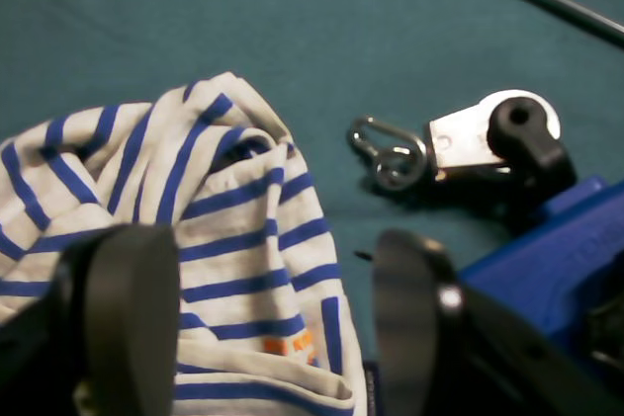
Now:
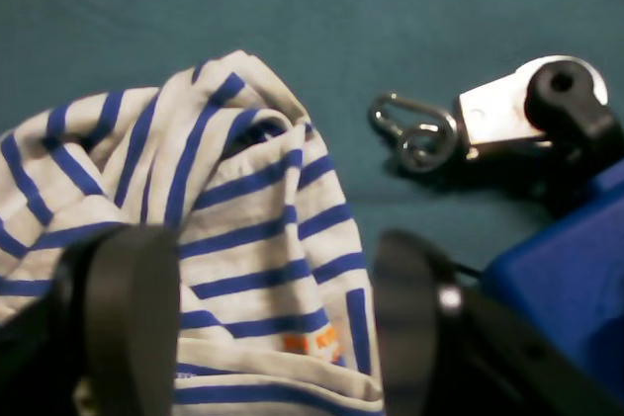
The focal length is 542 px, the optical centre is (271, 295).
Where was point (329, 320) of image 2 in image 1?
[305, 325]
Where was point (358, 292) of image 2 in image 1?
[332, 300]
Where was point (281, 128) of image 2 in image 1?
[265, 147]
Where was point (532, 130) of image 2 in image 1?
[493, 157]
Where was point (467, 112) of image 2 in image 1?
[436, 138]
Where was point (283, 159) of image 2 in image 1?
[266, 176]
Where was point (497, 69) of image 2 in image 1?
[464, 100]
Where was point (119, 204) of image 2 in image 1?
[112, 211]
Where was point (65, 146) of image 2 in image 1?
[62, 156]
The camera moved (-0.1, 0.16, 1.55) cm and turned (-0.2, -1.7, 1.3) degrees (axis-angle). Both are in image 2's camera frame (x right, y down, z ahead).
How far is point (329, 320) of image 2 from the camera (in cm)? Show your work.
In image 1: (305, 325)
Lens distortion: small
With the camera's turn undone = (305, 325) rotated by (0.2, 1.7, -1.3) degrees = (322, 322)
Shift in x = 322 - 329 = -7 px, too small to triangulate
Depth ≈ 18.5 cm
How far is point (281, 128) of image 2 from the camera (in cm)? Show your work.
In image 1: (265, 147)
Lens distortion: small
With the camera's turn undone = (265, 147) rotated by (0.2, 1.7, -1.3) degrees = (278, 145)
Shift in y = 145 - 128 = 17 px
Pixels from centre = 145 - 295 = -150 px
Depth = (focal length · move down - pixels from centre · move ahead) / shift = (542 · 0.16 - (-150) · 1.55) / 17 = (86.72 - (-232.5)) / 17 = 319.22 / 17 = 18.8 cm
